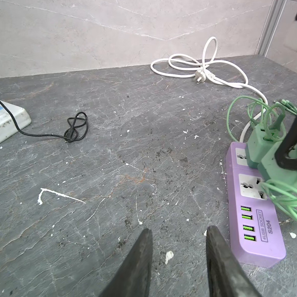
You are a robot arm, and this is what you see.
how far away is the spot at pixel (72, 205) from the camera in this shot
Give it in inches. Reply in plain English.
Approximately 9.8 in.
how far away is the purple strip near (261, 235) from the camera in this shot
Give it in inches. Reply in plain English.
Approximately 6.7 in.
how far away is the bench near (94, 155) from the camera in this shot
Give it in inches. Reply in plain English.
Approximately 12.1 in.
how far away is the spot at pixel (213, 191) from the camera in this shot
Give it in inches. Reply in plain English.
Approximately 9.6 in.
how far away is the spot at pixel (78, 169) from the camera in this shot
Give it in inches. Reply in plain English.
Approximately 11.4 in.
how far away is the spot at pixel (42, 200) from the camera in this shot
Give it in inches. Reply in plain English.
Approximately 10.2 in.
